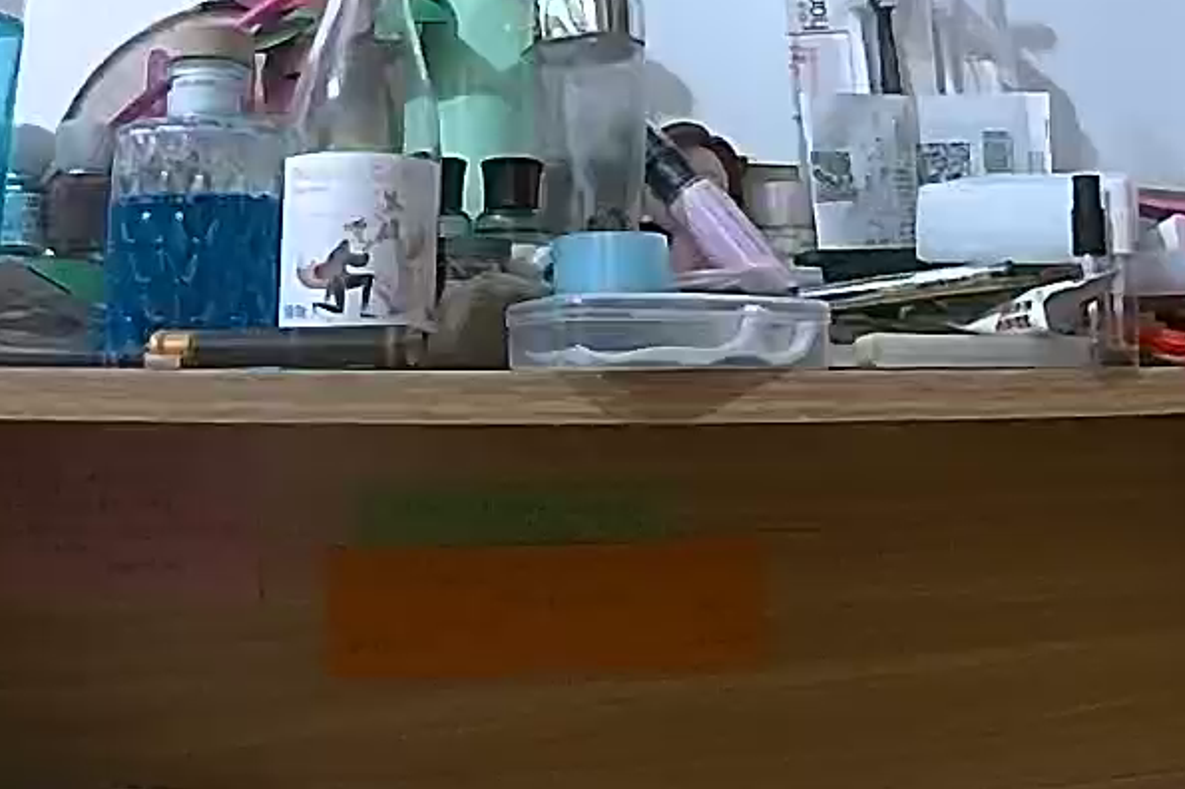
If this picture were projected onto a translucent screen, which side would the orange sticky note be on for someone watching from behind it: right or left? -> right
Would a gripper starting at the right edge of the image have more or less risk of hitting the orange sticky note than one at the left edge? -> less
